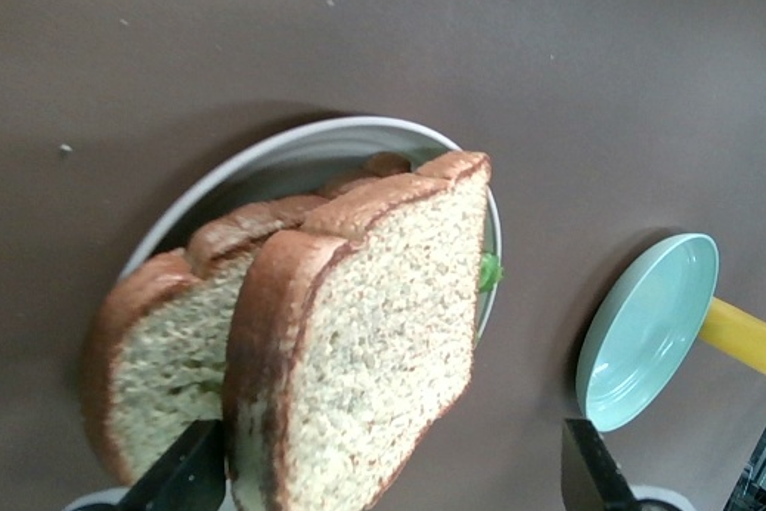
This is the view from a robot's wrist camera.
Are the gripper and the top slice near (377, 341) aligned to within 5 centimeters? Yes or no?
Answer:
Yes
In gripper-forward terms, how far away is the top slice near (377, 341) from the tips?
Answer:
1.4 centimeters
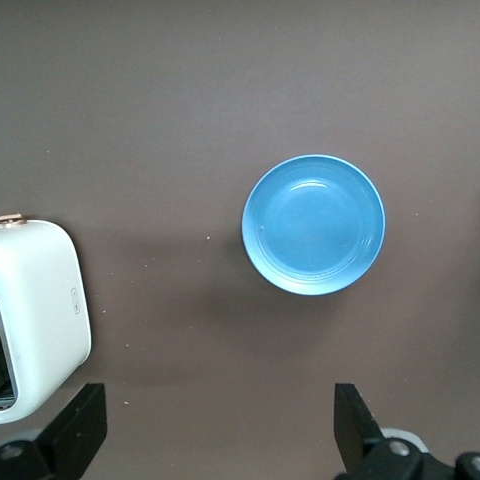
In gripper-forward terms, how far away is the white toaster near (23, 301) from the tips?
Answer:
26.7 centimeters
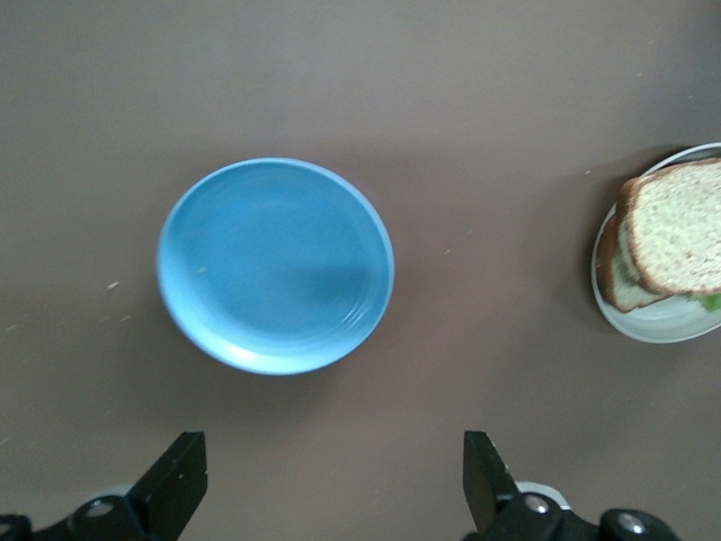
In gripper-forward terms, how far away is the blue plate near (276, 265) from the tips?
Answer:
23.4 centimeters
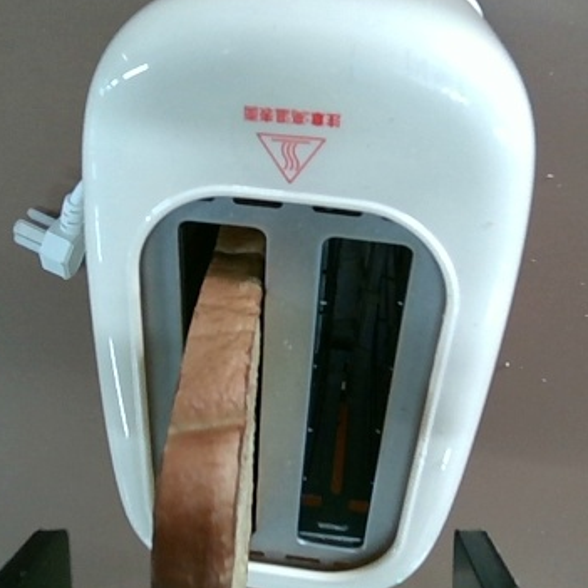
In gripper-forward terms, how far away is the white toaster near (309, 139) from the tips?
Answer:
0.7 centimeters
